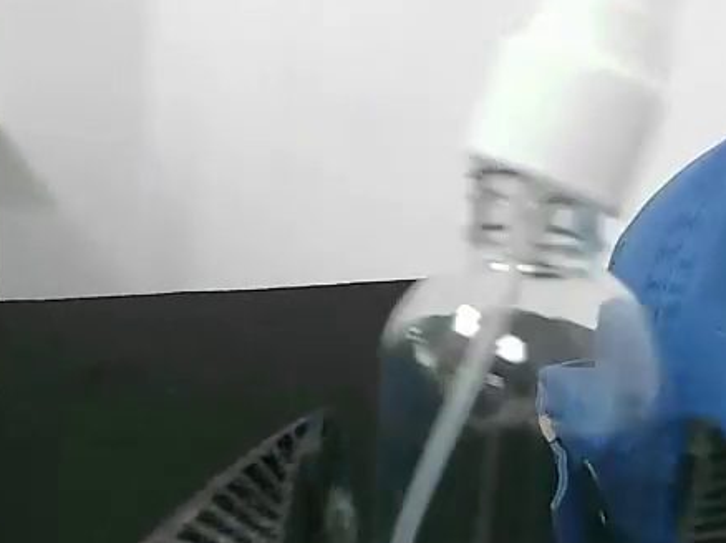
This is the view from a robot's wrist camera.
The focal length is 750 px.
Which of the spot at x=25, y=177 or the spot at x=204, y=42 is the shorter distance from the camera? spot at x=204, y=42
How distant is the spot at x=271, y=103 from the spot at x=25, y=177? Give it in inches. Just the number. 33.8
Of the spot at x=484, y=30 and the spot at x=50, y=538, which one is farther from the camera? spot at x=484, y=30
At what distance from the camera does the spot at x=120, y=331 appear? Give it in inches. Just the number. 12.0
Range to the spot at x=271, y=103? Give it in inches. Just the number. 32.7
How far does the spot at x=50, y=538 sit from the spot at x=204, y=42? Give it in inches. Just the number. 31.7
